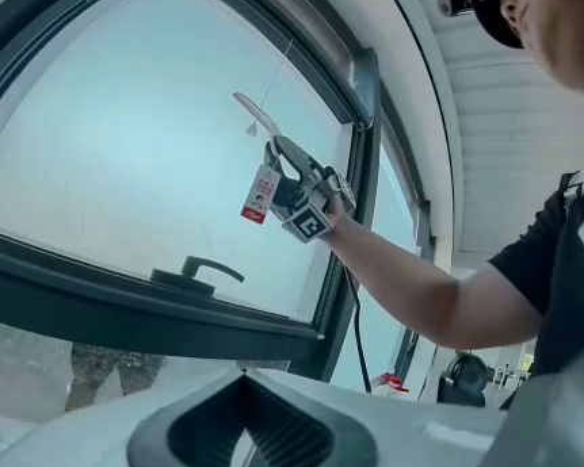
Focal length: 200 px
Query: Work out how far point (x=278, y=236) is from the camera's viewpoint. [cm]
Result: 51.6
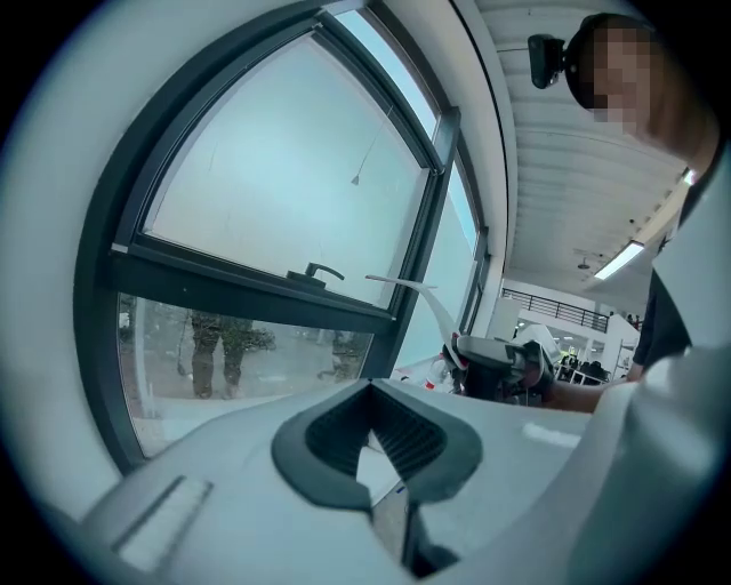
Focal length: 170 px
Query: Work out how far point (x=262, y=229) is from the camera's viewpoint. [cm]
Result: 35.4
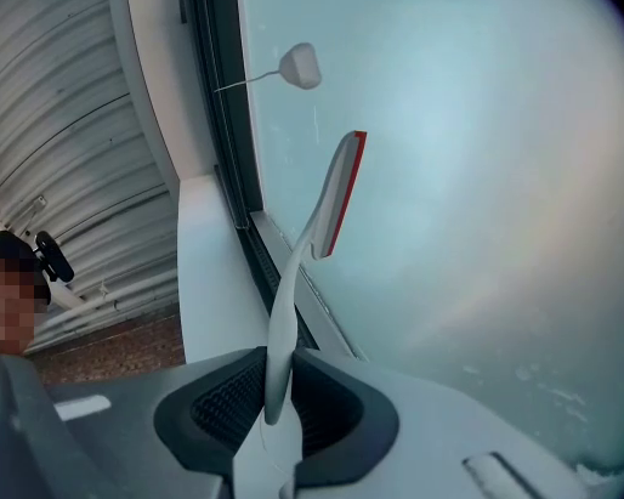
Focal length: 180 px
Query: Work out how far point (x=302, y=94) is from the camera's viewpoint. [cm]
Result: 19.2
